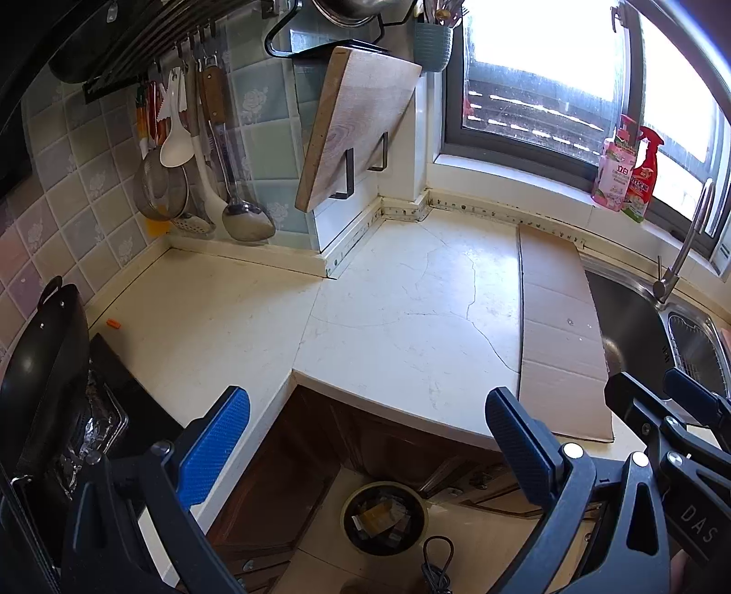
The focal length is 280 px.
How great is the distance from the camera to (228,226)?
0.451 metres

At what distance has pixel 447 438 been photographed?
1.089 ft

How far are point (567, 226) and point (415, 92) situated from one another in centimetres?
48.2

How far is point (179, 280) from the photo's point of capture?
522 millimetres

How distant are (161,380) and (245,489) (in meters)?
0.212

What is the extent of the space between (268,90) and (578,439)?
24.22 inches

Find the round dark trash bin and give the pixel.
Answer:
(384, 519)

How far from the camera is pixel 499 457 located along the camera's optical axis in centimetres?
30.8

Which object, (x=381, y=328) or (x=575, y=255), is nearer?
(x=381, y=328)

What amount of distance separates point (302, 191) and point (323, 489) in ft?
2.726

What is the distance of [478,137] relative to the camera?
636 millimetres

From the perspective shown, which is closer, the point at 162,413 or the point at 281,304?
the point at 162,413

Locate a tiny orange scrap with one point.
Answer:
(113, 323)

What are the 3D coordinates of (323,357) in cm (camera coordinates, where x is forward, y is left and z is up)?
(37.2, 5.4, -6.5)

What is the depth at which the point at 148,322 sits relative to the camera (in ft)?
1.438

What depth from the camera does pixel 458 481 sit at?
0.458 meters

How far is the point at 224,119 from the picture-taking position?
31.3 centimetres

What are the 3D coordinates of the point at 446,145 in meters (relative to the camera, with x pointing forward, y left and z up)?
(0.663, -0.229, 0.458)

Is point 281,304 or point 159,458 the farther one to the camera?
point 281,304
